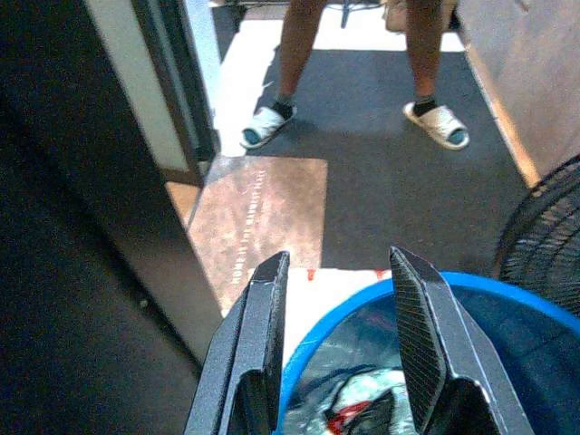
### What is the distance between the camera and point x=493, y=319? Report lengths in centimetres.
34.8 centimetres

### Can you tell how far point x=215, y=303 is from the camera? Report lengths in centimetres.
52.4 centimetres

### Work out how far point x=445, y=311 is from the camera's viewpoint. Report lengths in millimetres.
78 millimetres

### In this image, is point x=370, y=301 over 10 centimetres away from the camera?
yes

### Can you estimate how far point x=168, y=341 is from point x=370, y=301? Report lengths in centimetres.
20.7 centimetres

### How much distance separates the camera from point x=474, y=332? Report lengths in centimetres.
7.3 centimetres

